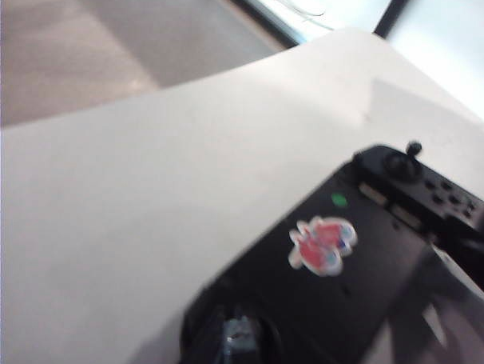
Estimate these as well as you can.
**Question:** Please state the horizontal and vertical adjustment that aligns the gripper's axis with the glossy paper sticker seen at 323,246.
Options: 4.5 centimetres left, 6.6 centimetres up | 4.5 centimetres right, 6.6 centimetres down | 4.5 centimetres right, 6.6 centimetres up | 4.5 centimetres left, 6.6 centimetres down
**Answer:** 4.5 centimetres right, 6.6 centimetres down

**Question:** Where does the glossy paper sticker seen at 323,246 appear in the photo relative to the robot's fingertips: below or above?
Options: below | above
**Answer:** above

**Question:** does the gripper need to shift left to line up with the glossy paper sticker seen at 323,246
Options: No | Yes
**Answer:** No

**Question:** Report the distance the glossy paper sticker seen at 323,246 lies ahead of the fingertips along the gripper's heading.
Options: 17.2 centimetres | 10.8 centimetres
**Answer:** 10.8 centimetres

